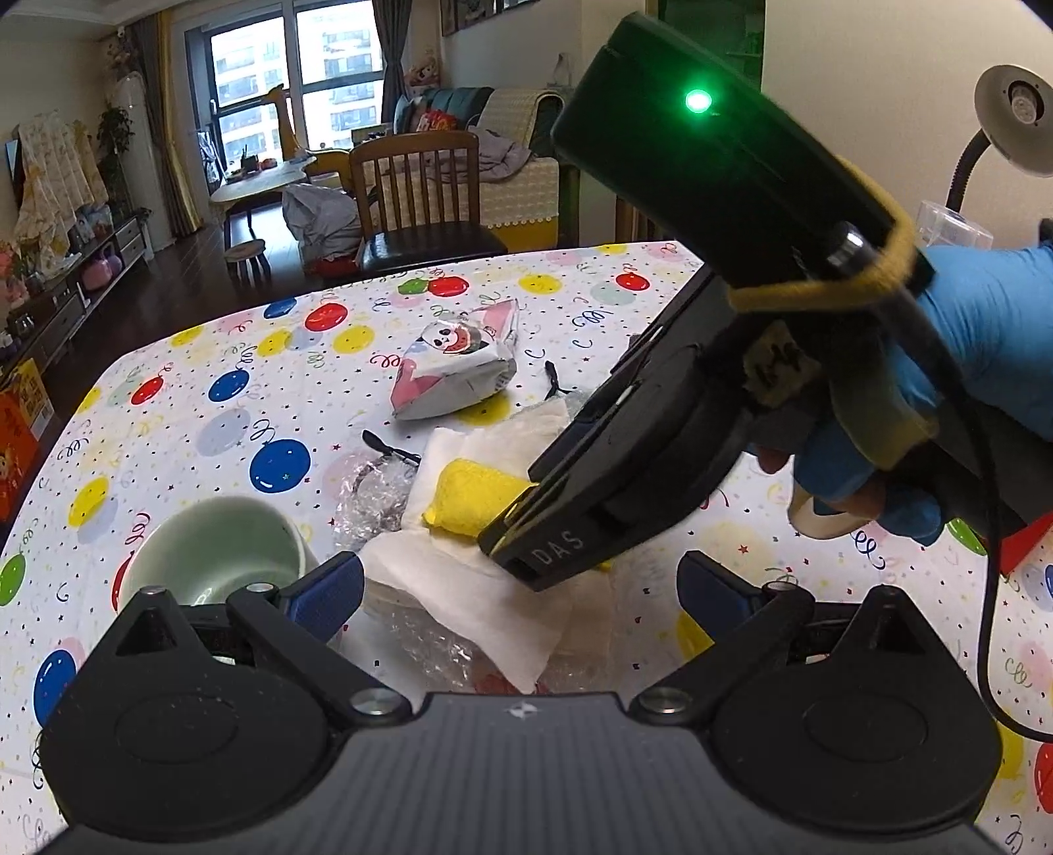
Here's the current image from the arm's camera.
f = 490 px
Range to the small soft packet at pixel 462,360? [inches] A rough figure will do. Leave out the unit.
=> 11
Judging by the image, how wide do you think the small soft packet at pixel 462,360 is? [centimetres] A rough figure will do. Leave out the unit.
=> 7
